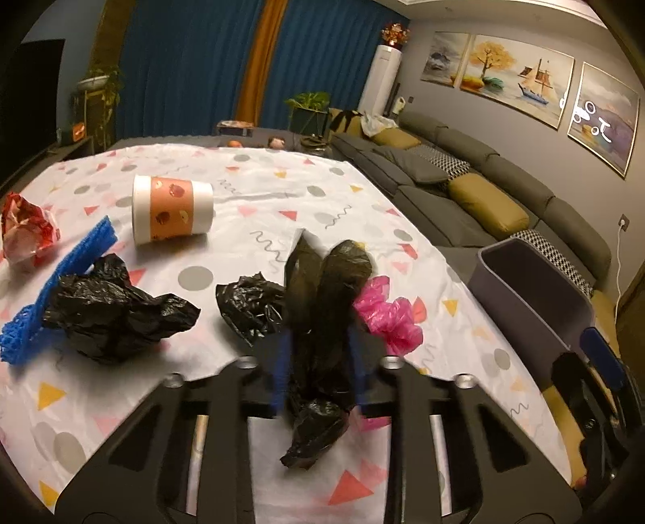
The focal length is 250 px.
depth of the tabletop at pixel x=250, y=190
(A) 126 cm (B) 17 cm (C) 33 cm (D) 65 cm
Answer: C
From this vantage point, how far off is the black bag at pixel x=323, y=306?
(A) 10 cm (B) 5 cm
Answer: A
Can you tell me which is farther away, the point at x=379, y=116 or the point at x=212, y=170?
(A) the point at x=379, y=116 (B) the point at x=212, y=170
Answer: A
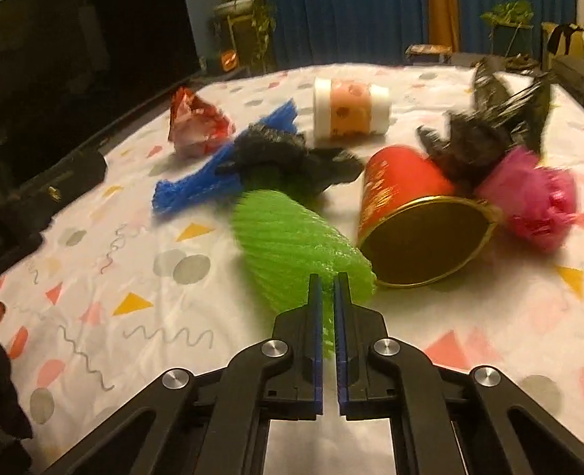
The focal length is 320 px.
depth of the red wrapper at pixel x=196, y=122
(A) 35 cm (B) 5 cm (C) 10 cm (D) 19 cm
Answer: A
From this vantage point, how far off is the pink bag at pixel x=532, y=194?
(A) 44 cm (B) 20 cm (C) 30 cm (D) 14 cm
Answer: D
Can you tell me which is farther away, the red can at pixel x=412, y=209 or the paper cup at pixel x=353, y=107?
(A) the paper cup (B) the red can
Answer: A
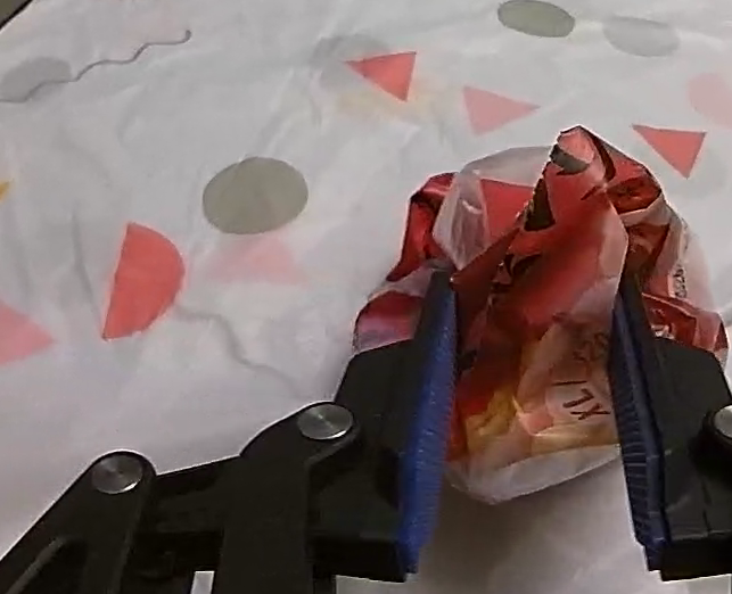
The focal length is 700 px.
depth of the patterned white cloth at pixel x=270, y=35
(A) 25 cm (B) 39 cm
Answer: A
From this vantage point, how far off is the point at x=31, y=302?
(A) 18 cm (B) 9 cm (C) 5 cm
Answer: A
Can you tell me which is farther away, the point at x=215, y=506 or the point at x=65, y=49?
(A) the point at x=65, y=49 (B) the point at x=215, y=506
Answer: A
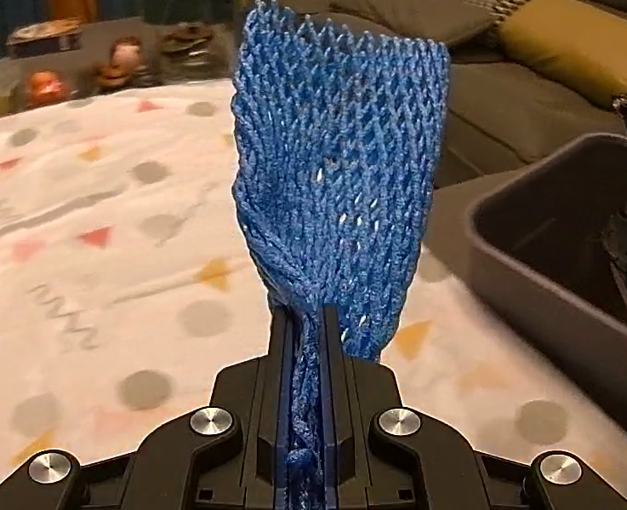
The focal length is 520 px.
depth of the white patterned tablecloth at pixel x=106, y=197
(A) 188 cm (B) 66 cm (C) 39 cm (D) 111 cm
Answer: C
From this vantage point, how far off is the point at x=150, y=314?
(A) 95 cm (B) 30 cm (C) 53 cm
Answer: B
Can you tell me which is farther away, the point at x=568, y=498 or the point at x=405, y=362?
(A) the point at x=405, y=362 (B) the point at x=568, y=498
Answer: A
